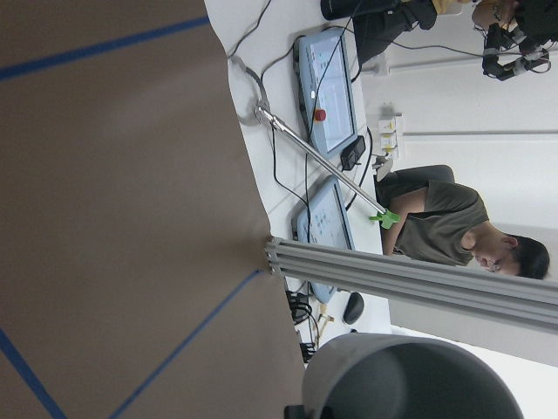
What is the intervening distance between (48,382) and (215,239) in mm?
269

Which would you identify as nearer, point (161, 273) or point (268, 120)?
point (161, 273)

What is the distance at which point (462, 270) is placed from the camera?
529mm

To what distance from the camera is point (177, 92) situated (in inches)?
20.25

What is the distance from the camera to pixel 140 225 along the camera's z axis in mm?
487

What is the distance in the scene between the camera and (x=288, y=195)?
0.94 metres

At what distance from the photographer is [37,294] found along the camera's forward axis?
39.5 centimetres

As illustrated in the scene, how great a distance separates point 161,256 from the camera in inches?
20.38

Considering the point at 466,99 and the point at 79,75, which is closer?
the point at 79,75

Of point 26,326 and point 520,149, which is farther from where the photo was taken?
point 520,149

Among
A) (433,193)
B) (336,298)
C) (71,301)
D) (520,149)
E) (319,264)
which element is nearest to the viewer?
(71,301)

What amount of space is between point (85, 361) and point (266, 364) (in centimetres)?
37.1

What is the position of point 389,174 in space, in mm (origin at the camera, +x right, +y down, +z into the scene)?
(513, -176, 1895)

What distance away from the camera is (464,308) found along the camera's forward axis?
538mm

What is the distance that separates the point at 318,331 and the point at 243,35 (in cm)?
77.7

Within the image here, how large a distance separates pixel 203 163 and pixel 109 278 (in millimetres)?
197

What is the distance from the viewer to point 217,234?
0.60 meters

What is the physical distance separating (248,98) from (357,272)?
0.40 meters

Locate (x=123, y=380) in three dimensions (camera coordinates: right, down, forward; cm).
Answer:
(-18.8, 20.3, 48.8)

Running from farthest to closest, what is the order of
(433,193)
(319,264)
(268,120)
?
(433,193) > (268,120) > (319,264)

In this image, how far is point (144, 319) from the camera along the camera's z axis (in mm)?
504

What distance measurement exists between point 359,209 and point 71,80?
1.00 meters

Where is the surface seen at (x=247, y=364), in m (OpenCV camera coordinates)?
(-0.055, 0.261, 0.693)
